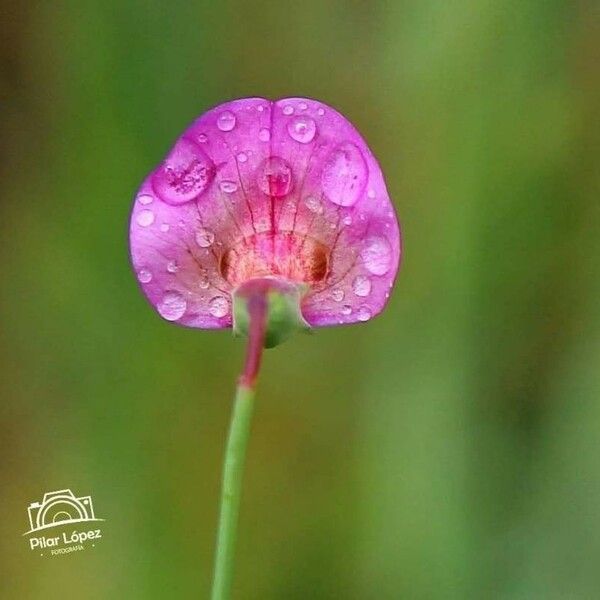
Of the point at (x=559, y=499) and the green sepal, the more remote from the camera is the point at (x=559, y=499).
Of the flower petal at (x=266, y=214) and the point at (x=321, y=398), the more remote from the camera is the point at (x=321, y=398).
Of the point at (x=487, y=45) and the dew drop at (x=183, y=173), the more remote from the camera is the point at (x=487, y=45).
